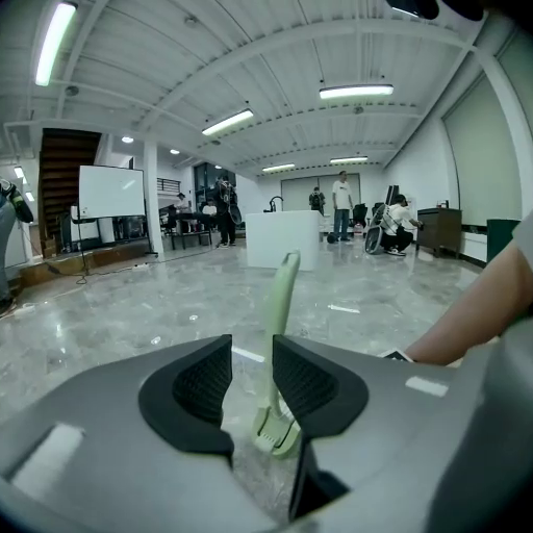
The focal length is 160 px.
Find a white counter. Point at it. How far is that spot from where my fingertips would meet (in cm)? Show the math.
Where the fingertips would meet: at (262, 332), depth ≈ 11.0 cm
White counter: at (281, 237), depth ≈ 144.7 cm
Forward = object depth − fingertip depth = 144.7 − 11.0 = 133.7 cm
Right of the fingertips ≈ 27.0 cm
Down from the fingertips ≈ -26.6 cm
Straight-line distance = √(forward² + right² + down²) = √(133.7² + 27.0² + (-26.6)²) = 139.0 cm
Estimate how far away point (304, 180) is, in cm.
573.8
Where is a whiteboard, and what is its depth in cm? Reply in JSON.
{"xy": [111, 192], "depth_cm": 196.6}
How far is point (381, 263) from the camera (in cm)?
144.7
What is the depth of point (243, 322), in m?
0.696
